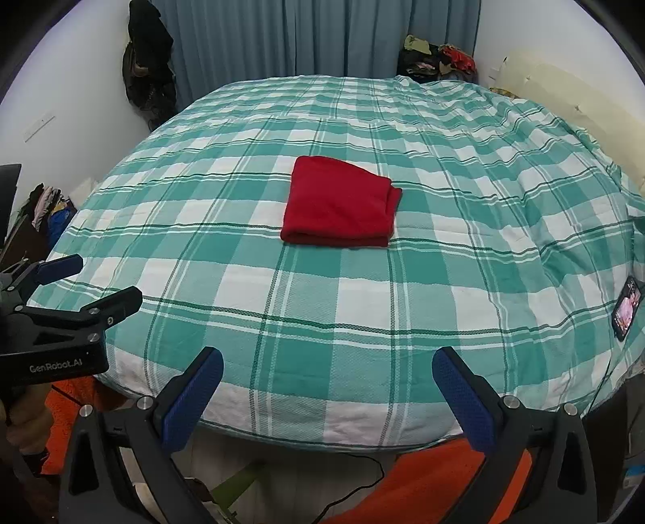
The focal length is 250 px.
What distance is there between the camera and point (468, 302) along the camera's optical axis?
327mm

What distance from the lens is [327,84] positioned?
3.424ft

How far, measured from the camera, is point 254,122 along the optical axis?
2.301ft

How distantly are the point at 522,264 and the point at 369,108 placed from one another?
800mm

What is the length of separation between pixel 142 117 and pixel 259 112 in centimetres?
209.1

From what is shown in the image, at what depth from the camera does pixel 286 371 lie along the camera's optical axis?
278 millimetres

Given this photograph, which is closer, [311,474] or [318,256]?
[318,256]

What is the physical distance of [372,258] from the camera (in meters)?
0.38

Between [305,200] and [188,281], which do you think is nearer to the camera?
[188,281]

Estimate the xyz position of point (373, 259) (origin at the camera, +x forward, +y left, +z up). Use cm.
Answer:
(37.6, -7.4, 2.6)

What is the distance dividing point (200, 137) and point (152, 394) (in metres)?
0.78

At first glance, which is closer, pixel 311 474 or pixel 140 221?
pixel 140 221

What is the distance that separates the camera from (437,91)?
1042mm

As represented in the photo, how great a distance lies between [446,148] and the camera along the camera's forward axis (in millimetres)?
608

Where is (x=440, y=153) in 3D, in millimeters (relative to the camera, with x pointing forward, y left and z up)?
(587, -327, 348)

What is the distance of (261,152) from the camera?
570 mm

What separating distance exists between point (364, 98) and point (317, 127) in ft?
1.52
